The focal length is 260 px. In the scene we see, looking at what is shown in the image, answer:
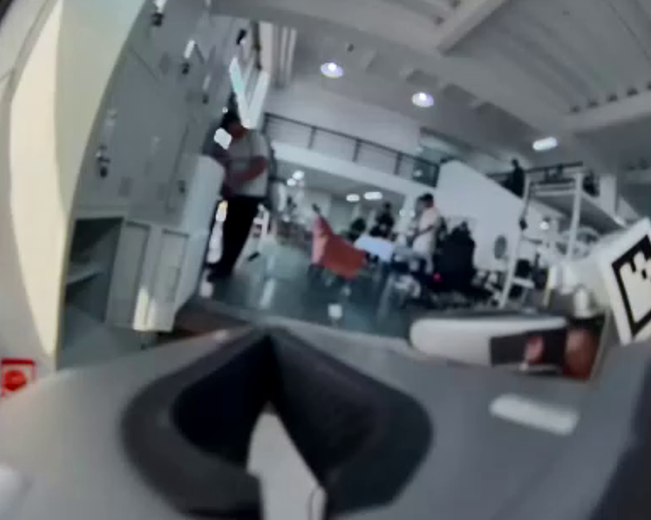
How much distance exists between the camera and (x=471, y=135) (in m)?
5.675

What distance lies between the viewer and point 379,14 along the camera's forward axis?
4.947ft

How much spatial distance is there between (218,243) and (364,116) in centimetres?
474.3

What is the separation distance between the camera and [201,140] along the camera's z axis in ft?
3.881

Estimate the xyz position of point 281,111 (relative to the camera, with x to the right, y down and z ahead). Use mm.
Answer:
(-885, -3293, 5002)

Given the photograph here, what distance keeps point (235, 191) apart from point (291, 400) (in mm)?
2400

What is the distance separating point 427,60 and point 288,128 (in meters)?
3.985

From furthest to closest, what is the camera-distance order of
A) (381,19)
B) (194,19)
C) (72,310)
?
(381,19)
(72,310)
(194,19)

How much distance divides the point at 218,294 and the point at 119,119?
1829 mm

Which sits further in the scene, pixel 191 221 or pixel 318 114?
pixel 318 114

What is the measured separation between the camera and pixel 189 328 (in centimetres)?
151.1

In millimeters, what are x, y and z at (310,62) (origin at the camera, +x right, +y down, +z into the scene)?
(-158, -4533, 4834)

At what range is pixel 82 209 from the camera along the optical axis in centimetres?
46.0

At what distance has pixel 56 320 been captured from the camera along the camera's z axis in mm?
458

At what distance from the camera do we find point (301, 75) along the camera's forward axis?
16.054 ft

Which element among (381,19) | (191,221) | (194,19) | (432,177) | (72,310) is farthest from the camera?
(432,177)

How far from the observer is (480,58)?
5.748 ft

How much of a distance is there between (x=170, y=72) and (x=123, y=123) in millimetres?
311

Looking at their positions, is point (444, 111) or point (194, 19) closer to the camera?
point (194, 19)

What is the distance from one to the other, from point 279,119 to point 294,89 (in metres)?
0.842

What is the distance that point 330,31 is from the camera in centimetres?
159.8

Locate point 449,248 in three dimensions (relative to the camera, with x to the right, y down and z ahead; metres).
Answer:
(1.620, -0.100, 3.343)

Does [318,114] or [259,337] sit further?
[318,114]
